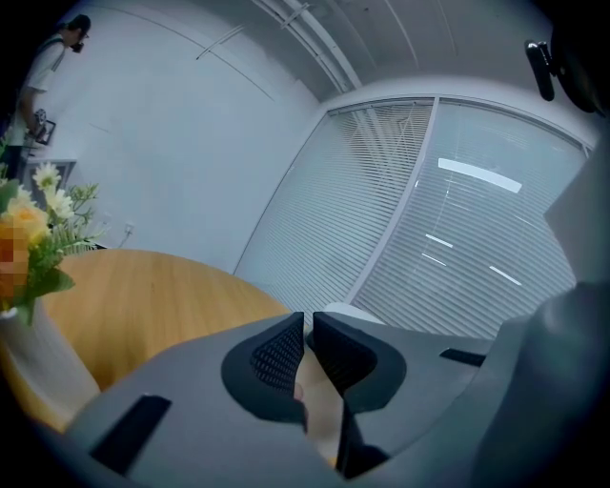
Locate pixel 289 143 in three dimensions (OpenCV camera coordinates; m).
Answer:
(-0.154, -0.923, 1.169)

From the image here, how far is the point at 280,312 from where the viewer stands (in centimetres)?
58.8

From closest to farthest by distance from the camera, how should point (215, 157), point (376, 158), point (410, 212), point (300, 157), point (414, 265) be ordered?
point (414, 265) → point (410, 212) → point (376, 158) → point (215, 157) → point (300, 157)

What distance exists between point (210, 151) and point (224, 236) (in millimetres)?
700

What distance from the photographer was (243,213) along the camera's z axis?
1.161 meters

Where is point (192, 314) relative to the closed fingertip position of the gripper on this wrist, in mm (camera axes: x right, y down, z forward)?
(-323, 143, 203)

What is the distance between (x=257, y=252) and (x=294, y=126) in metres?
1.205

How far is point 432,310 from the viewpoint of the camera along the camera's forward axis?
390 millimetres

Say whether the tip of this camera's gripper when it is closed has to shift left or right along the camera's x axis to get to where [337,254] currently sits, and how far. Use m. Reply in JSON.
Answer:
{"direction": "right", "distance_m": 0.149}

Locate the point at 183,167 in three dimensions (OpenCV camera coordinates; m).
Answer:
(-0.895, -0.556, 0.790)

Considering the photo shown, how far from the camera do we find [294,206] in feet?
3.309

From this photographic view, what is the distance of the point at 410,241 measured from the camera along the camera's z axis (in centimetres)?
51.2

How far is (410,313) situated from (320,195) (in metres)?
0.780

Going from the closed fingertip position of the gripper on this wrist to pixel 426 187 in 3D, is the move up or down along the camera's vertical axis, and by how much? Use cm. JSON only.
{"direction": "up", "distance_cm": 30.5}

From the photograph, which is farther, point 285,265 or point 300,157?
point 300,157

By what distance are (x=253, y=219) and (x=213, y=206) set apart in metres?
0.345

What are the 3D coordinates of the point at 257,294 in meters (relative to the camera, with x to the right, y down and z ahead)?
(-0.219, 0.237, 0.616)

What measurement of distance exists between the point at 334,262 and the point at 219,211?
97.5cm

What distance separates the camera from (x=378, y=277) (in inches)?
21.79

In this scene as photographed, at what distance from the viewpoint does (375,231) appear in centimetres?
61.4

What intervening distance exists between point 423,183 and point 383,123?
594mm

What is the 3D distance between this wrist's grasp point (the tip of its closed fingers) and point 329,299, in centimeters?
58.6

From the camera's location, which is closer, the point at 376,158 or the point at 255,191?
the point at 376,158

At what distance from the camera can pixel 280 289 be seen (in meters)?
0.849

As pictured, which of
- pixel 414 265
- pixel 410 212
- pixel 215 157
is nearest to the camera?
pixel 414 265

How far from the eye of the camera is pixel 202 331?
290 mm
